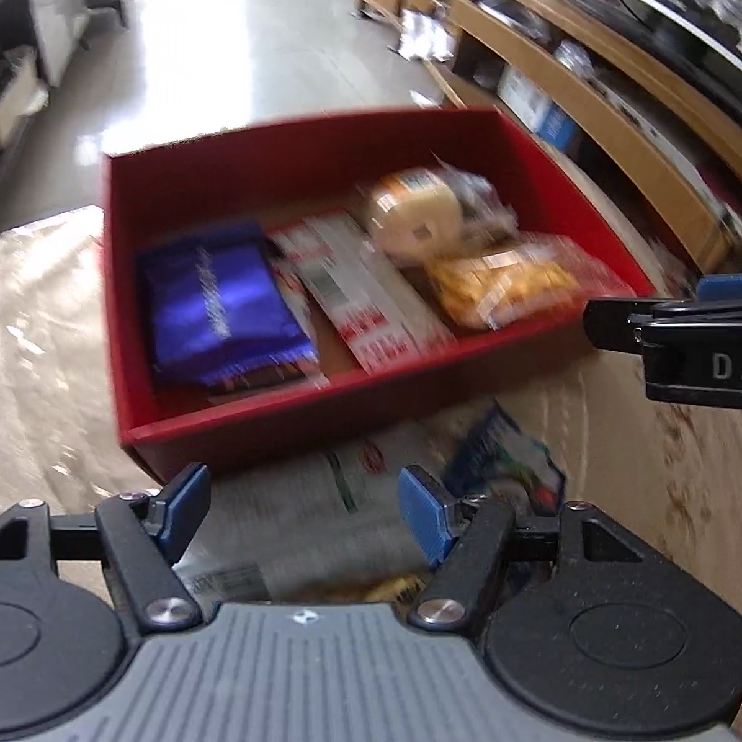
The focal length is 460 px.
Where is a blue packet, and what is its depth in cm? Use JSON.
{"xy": [223, 320], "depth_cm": 21.3}
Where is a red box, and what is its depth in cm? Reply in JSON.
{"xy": [170, 188], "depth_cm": 25.3}
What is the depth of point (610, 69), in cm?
42.5
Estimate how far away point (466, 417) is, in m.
0.230
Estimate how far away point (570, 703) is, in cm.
3.7
